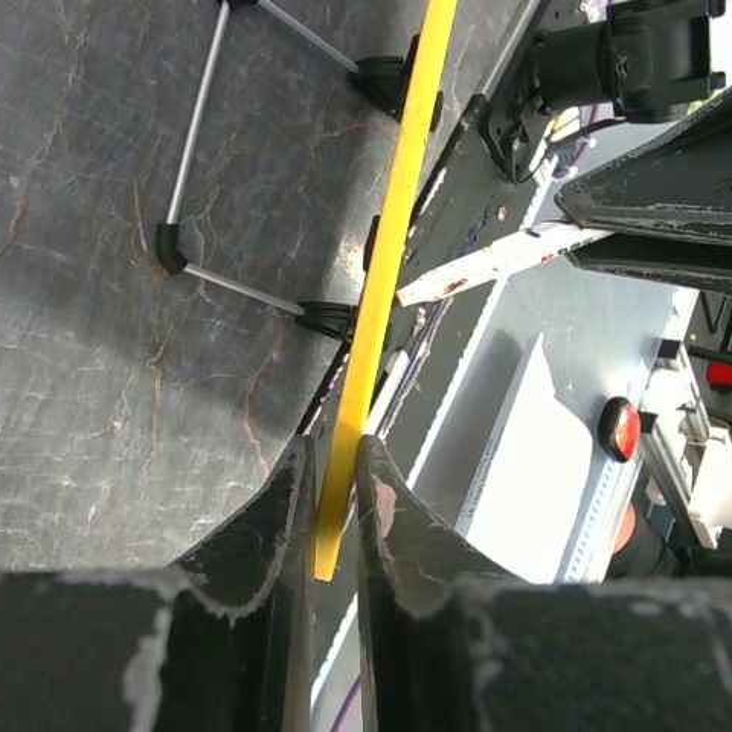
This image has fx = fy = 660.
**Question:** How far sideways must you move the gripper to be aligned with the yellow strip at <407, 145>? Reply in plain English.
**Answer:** Roughly 0.016 m right for the yellow strip at <407, 145>.

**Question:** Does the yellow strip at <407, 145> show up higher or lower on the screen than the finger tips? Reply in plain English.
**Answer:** The yellow strip at <407, 145> is higher in the photo.

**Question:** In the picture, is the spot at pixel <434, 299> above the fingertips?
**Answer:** Yes.

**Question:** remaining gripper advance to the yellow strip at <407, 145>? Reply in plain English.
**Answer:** 0.048 m more.

